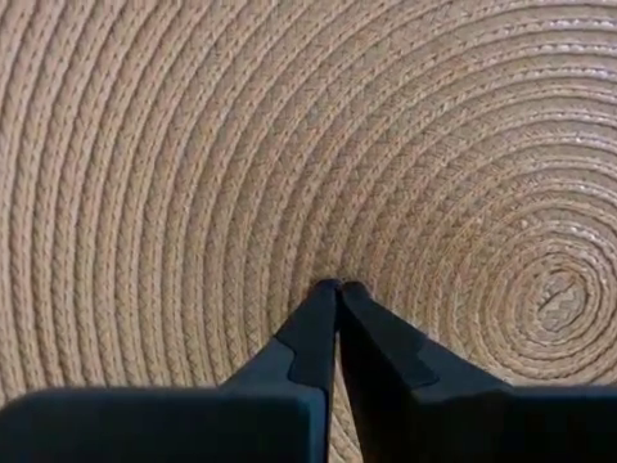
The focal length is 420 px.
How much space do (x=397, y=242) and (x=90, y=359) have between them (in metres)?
0.08

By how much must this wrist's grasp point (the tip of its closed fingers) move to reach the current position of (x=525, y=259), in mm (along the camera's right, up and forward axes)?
(50, 13, 3)

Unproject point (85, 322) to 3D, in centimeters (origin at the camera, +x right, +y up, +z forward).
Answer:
(-5.4, -2.2, 9.8)

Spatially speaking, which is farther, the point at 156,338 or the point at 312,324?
the point at 156,338

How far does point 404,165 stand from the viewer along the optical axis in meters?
0.10

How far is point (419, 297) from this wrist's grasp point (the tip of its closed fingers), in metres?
0.02

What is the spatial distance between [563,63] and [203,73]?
8.9cm

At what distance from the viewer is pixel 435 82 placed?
0.336 ft

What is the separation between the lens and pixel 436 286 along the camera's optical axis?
0.360ft

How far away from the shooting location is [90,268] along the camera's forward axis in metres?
0.10

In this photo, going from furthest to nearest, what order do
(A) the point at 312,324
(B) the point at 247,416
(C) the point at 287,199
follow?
(C) the point at 287,199
(A) the point at 312,324
(B) the point at 247,416

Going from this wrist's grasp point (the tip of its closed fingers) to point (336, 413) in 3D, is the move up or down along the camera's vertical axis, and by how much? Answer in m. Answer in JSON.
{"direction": "down", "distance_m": 0.027}

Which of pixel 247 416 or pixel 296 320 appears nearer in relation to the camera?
pixel 247 416

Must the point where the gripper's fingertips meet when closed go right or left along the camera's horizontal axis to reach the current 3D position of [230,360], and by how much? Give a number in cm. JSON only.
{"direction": "left", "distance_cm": 2.8}

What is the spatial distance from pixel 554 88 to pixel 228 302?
0.323 feet

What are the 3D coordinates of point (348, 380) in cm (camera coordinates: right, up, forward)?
(0.9, -3.2, 9.0)

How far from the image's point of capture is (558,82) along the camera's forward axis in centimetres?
10.6

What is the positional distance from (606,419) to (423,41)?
9.0 cm

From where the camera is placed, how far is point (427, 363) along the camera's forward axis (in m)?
0.07

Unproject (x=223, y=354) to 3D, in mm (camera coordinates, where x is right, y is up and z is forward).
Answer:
(-22, -31, 104)

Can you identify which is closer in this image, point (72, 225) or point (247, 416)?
point (247, 416)

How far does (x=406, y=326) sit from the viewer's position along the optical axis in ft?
0.26

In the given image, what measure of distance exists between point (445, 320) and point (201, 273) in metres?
0.07

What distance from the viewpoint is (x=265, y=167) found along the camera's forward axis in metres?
0.10

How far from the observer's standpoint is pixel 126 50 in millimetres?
91

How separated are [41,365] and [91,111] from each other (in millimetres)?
62

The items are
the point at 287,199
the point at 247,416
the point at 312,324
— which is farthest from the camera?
the point at 287,199
